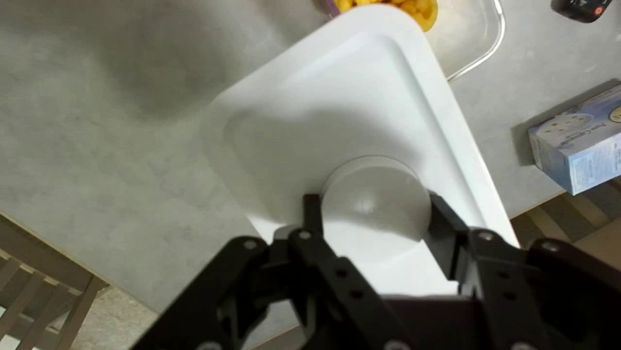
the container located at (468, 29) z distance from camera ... 41cm
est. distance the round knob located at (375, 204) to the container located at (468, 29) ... 35cm
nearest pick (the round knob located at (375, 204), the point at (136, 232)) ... The round knob located at (375, 204)
